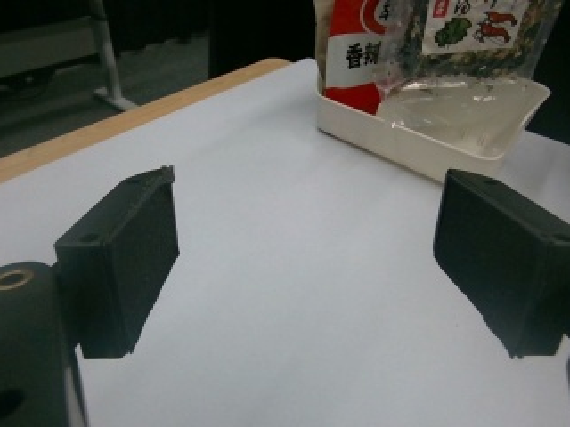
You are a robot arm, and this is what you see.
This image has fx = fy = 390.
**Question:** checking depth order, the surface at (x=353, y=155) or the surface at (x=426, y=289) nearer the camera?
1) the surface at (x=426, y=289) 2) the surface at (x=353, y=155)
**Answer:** 1)

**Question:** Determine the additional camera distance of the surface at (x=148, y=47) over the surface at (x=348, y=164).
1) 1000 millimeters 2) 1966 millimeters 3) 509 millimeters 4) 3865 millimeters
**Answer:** 2)

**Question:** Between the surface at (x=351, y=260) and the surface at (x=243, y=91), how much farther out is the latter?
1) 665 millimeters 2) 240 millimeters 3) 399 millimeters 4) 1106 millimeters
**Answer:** 2)

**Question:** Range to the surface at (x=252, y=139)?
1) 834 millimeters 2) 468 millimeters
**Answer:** 2)

